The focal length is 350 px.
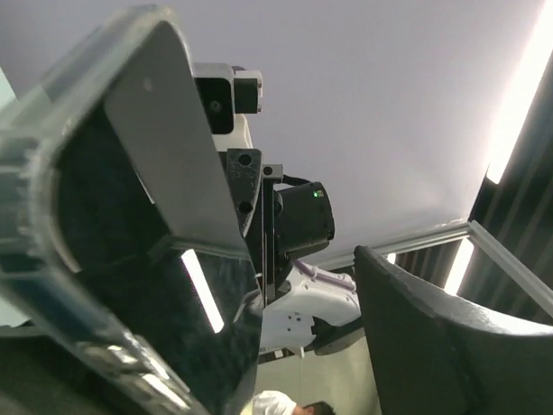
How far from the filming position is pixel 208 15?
53.4 centimetres

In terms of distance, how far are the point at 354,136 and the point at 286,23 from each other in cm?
26.8

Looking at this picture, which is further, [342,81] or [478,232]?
[478,232]

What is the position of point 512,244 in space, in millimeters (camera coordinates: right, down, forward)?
(1549, 239, 2289)

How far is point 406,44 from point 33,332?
720 millimetres

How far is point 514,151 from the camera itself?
2.147m

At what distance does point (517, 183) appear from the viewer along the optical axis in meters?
2.167

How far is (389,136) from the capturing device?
756 millimetres

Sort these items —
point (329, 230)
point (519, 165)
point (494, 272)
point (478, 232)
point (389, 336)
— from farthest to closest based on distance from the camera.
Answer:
1. point (494, 272)
2. point (519, 165)
3. point (478, 232)
4. point (329, 230)
5. point (389, 336)

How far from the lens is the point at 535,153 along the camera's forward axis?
2.011 m

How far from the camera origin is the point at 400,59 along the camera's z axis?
656 millimetres

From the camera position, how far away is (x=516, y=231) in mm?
2239

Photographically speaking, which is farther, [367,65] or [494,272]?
[494,272]

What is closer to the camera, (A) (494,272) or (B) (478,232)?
(B) (478,232)

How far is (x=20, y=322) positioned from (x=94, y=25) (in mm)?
408

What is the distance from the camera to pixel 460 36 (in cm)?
65.7

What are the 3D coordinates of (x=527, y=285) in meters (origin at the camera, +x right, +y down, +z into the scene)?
(0.591, 0.184, 0.822)

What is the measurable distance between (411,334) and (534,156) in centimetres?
245.2

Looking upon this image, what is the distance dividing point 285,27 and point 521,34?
0.484m

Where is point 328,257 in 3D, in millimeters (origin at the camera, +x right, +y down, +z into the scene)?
(139, 133, 937)

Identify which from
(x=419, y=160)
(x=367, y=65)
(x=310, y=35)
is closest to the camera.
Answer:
(x=310, y=35)

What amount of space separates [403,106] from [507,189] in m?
1.969

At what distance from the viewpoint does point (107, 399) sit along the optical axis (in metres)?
0.071
